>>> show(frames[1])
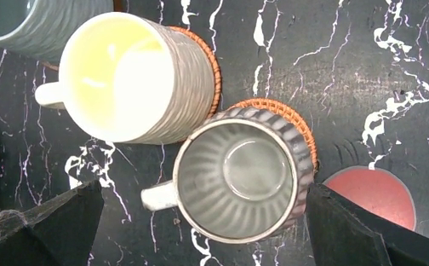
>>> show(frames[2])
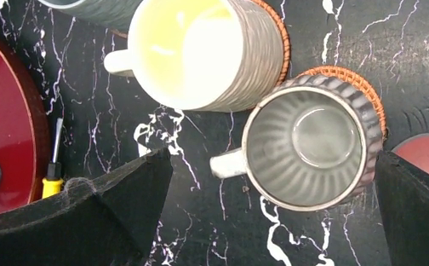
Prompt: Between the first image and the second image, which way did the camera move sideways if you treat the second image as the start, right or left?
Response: Right.

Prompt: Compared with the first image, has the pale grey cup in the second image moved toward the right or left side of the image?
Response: Right.

